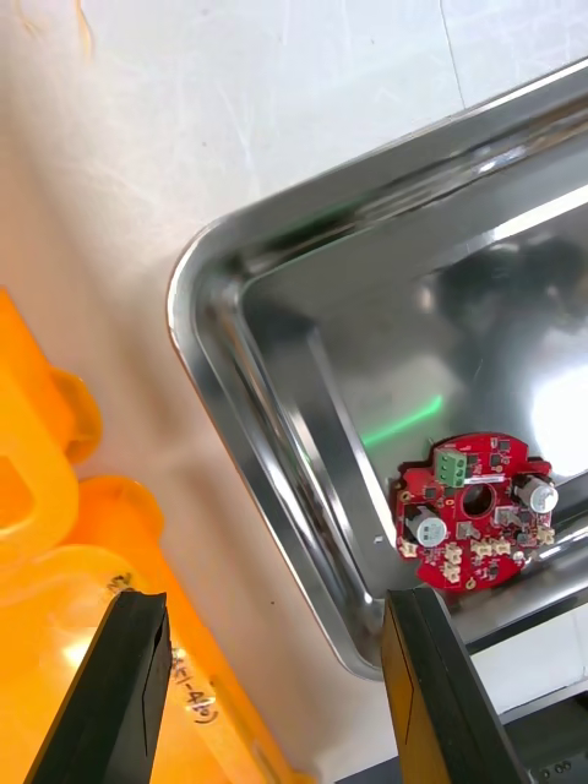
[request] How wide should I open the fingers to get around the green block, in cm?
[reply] 1.5 cm.
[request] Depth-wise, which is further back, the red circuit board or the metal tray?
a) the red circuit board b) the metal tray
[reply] a
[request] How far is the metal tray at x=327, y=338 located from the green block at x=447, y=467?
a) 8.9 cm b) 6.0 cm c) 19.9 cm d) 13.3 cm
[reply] a
